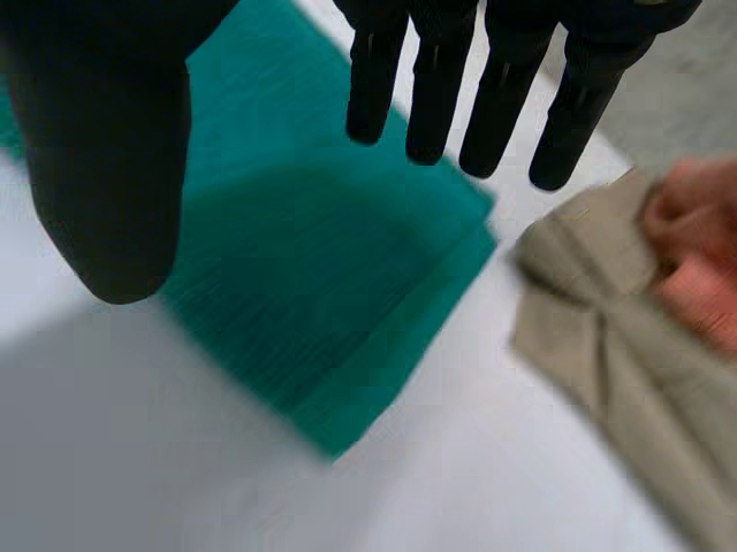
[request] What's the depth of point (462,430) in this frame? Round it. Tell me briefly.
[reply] Maybe 18 cm.
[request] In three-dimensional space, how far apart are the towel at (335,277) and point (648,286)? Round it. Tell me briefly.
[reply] It's about 14 cm.
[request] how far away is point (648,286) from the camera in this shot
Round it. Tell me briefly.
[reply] Roughly 21 cm.
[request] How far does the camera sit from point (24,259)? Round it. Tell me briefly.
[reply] I'd estimate 13 cm.
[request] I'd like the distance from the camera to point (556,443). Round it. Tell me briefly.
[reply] Estimated at 21 cm.
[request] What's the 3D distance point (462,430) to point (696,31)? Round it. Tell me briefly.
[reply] Approximately 54 cm.
